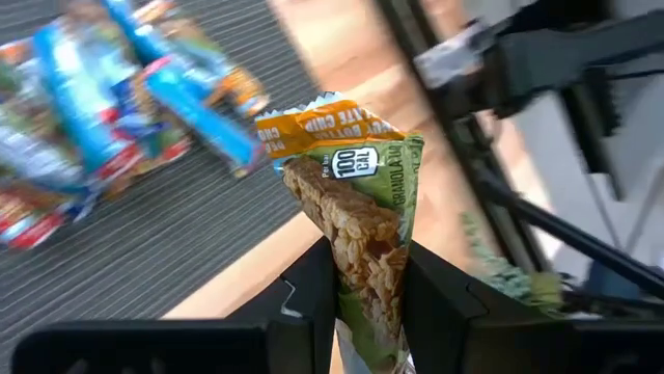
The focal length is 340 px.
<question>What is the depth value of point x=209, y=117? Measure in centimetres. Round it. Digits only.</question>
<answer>31</answer>
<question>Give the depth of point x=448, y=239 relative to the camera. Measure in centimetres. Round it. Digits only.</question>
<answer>49</answer>
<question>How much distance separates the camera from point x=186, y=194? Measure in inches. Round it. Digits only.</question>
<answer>13</answer>
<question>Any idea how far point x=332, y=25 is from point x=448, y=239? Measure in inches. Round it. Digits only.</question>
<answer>13</answer>
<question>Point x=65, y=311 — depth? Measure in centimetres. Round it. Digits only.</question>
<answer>26</answer>
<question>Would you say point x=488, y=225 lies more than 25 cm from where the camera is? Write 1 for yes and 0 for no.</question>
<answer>1</answer>
